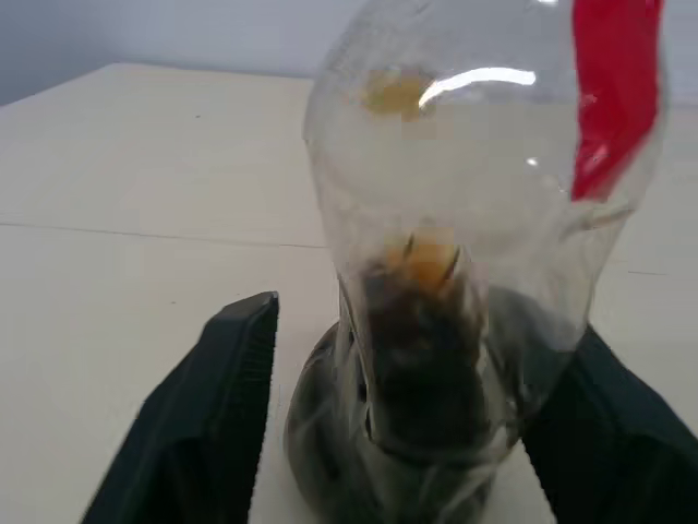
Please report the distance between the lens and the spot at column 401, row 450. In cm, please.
Maybe 6.7 cm.

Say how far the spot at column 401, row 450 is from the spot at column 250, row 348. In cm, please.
Approximately 3.0 cm.

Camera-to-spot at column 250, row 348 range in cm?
It's about 7.4 cm away.

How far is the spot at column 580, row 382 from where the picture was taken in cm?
Estimated at 6.7 cm.

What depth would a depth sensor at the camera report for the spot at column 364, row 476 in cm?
Close to 7.6 cm.

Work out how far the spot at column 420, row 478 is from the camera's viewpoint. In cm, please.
About 6.9 cm from the camera.

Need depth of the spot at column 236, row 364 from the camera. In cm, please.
That's 6.8 cm.

